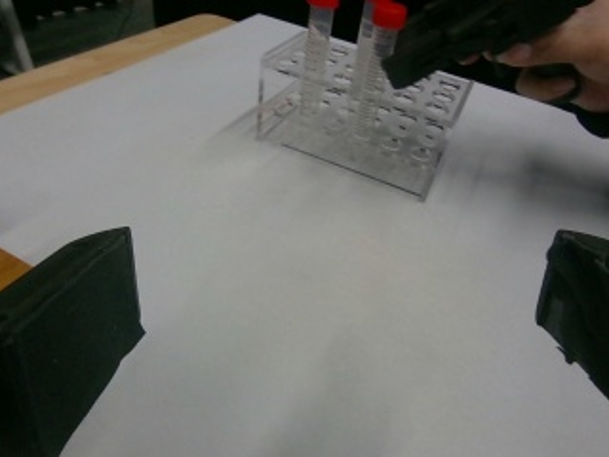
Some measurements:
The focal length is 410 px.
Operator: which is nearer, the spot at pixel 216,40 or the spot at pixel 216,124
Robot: spot at pixel 216,124
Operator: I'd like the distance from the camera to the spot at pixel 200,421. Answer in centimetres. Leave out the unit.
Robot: 19.0
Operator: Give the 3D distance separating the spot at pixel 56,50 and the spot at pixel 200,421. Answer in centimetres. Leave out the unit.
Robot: 208.2
